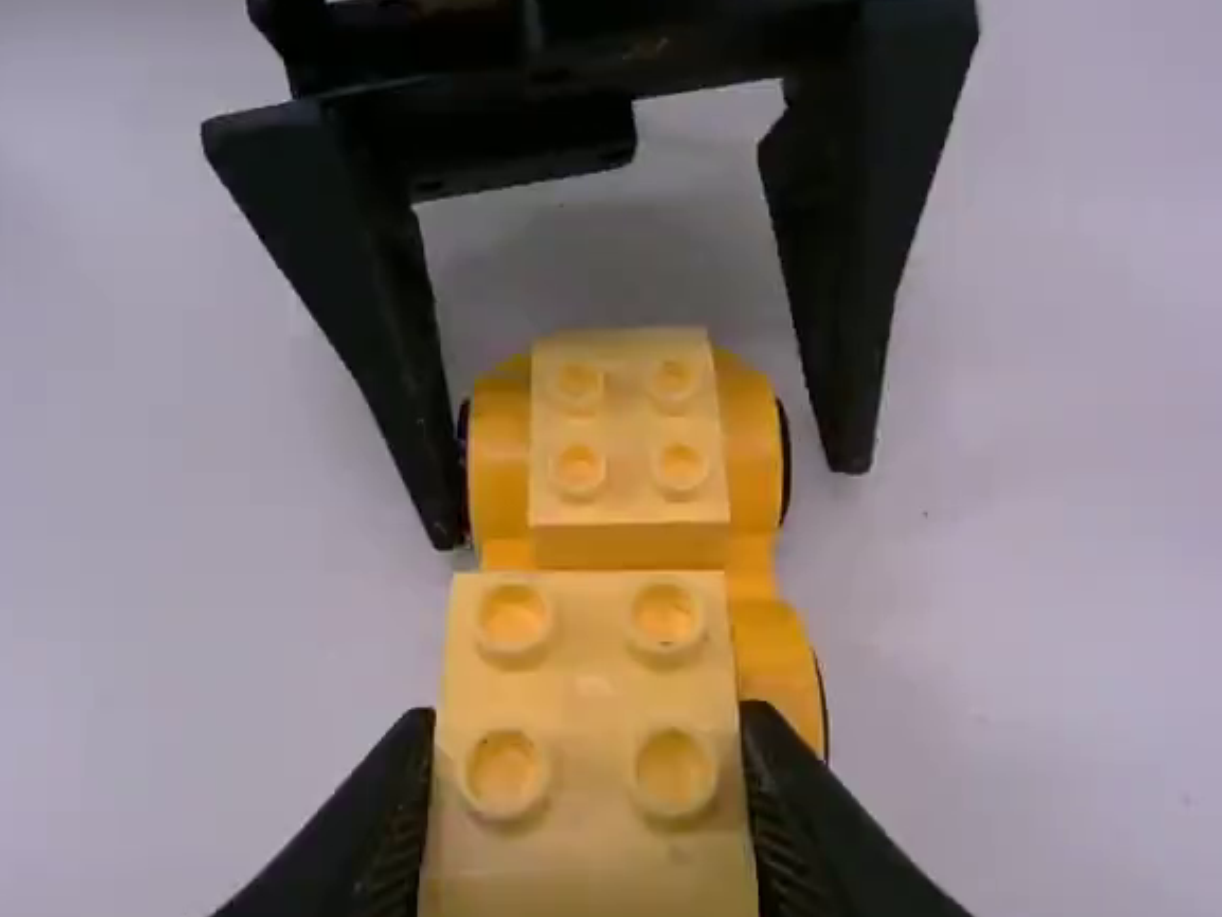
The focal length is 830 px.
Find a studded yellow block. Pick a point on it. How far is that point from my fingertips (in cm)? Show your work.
Where the fingertips would meet: pixel (597, 752), depth ≈ 9.5 cm
Studded yellow block: pixel (585, 810), depth ≈ 8.0 cm
Ahead = object depth - fingertip depth = 8.0 - 9.5 = -1.5 cm
Right of the fingertips ≈ -0.1 cm
Down from the fingertips ≈ 0.0 cm
Total distance = sqrt(ahead^2 + right^2 + down^2) = sqrt((-1.5)^2 + (-0.1)^2 + 0.0^2) = 1.5 cm
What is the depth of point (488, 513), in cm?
14.3
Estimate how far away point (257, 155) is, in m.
0.12
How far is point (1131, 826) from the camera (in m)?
0.14
